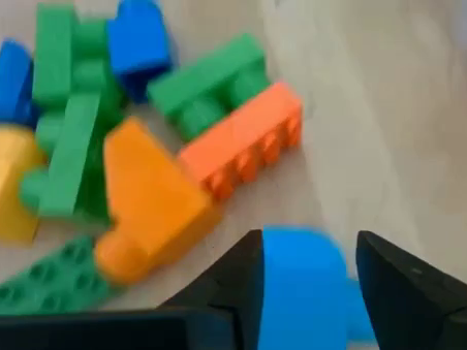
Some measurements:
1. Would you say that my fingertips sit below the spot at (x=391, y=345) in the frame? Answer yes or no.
No.
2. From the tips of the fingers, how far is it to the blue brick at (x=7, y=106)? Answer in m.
Approximately 0.170m.
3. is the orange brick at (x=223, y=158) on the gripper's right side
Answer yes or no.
No.
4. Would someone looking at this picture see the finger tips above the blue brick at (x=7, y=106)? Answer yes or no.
No.
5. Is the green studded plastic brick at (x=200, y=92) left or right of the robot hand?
Left.
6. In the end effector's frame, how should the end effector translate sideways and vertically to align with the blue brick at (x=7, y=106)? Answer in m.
Left by 0.148m / up by 0.035m.
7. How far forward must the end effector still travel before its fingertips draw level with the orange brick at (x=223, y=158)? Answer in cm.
Approximately 5.4cm.
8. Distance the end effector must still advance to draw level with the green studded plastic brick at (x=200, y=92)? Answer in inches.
Approximately 3.1in.
